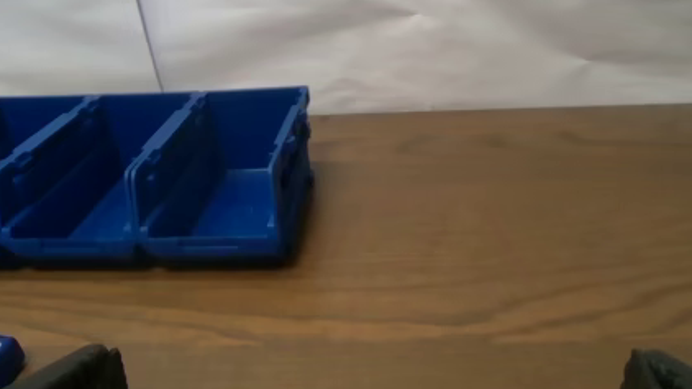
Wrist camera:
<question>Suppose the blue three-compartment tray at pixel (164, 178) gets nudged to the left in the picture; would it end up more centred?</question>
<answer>no</answer>
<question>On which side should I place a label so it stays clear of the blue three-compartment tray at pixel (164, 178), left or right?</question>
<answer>right</answer>
